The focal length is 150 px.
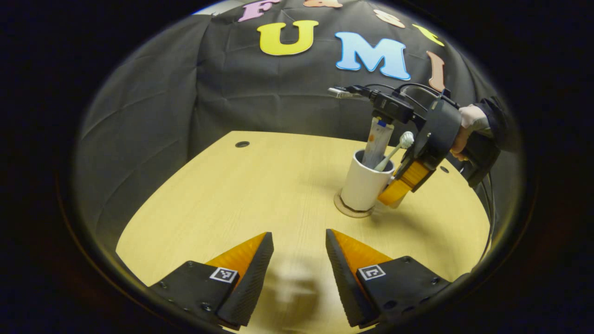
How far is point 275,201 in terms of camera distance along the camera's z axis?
1.054ft

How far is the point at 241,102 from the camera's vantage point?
681 mm

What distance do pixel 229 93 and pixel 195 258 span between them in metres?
0.84

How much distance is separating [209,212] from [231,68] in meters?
0.81

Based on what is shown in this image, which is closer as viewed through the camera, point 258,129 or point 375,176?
point 375,176

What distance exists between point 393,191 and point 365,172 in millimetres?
68

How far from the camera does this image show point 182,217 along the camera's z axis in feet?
0.82

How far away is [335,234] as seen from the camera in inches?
5.12

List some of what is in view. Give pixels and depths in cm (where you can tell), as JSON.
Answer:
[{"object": "round coaster", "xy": [347, 211], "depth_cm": 29.7}, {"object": "light wooden table", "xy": [241, 200], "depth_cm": 31.7}, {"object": "toothbrush", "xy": [394, 150]}, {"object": "toothpaste tube", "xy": [378, 141], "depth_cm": 22.6}, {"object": "white cup", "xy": [364, 185], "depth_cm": 24.9}]

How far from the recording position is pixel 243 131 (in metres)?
0.69

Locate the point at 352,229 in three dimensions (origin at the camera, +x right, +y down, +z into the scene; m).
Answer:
(0.111, 0.131, 0.262)

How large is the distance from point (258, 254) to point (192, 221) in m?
0.25

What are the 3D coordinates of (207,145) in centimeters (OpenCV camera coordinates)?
(-61.8, -20.4, 87.6)

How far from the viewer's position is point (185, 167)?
413mm

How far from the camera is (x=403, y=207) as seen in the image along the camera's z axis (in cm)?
30.5

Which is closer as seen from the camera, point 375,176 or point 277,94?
point 375,176

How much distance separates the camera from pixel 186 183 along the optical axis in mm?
347

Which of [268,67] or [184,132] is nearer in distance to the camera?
[268,67]
